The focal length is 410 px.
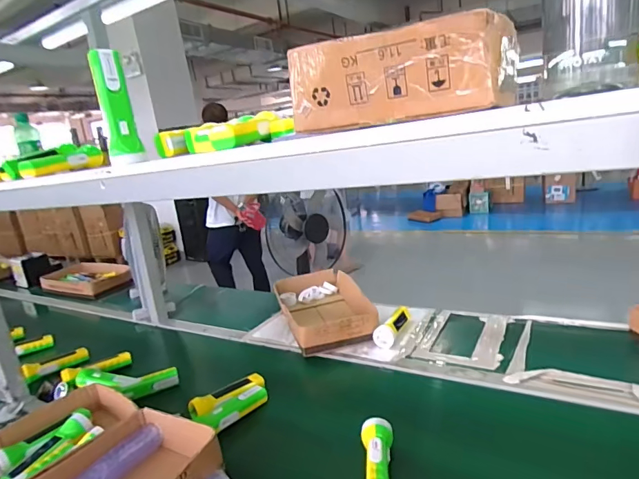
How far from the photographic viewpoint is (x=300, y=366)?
1.03 metres

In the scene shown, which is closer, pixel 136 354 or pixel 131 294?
pixel 136 354

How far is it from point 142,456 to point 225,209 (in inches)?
78.70

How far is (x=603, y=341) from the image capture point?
964 millimetres

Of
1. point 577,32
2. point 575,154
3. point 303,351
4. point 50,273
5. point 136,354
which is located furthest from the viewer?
point 50,273

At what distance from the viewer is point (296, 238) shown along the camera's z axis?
67.24 inches

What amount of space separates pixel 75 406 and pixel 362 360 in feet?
2.06

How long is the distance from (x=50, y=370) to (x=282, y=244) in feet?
2.93

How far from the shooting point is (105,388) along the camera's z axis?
0.89 m

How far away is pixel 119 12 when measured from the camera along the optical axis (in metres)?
1.14

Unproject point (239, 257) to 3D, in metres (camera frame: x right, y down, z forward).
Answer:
(-0.554, 0.122, 2.880)

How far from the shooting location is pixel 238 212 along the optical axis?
2.60 metres

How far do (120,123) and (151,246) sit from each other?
0.80 meters

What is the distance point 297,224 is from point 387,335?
739 mm

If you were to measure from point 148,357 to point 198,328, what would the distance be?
0.25 metres

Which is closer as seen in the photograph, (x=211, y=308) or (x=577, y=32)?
(x=577, y=32)

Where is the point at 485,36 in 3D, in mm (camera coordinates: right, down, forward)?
(138, -169, 344)

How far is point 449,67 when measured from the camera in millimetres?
359

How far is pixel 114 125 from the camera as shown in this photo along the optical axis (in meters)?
0.59

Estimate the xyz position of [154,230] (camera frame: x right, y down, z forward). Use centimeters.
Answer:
(-54.0, -3.0, 135.4)

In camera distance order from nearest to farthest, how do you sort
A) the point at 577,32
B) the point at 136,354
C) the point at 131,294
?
the point at 577,32 < the point at 136,354 < the point at 131,294

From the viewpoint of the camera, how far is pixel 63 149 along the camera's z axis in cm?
89.2
